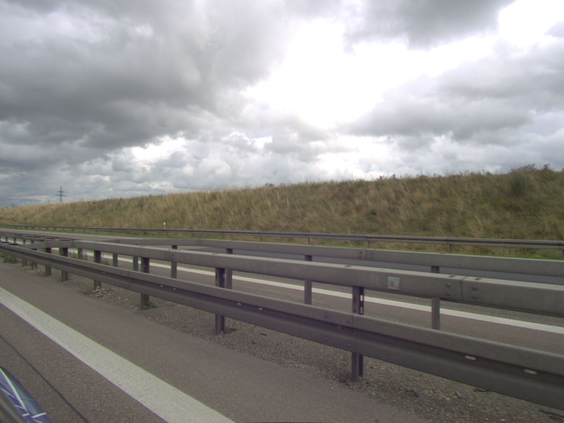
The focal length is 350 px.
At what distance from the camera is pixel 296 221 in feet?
108

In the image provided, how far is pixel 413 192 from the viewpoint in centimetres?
2931

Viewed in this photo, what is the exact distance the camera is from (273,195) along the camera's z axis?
40.5m

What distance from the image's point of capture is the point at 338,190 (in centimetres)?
3514

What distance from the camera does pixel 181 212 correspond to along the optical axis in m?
48.0

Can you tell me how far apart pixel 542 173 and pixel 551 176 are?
0.83m

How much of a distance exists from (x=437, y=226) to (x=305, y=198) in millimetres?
15123

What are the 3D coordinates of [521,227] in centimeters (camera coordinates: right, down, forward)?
(1467, 98, 2121)

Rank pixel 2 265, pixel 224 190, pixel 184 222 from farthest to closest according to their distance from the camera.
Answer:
pixel 224 190 > pixel 184 222 > pixel 2 265

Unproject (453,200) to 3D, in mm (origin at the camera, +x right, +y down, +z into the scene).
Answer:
(12918, -810, 26267)

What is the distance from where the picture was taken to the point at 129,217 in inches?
2206

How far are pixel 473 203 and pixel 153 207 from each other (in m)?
45.4

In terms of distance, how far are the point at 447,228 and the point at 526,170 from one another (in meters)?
8.74

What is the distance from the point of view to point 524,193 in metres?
23.7

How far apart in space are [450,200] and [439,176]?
4.09 metres

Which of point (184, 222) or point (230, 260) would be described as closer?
point (230, 260)

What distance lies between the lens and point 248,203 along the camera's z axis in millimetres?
41591

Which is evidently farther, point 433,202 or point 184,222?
point 184,222

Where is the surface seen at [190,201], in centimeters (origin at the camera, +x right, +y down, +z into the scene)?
(-1297, -141, 5040)

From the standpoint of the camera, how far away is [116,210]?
64173mm

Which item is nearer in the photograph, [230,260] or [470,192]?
[230,260]

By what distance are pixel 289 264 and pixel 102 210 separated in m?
66.1

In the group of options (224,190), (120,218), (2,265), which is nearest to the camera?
(2,265)
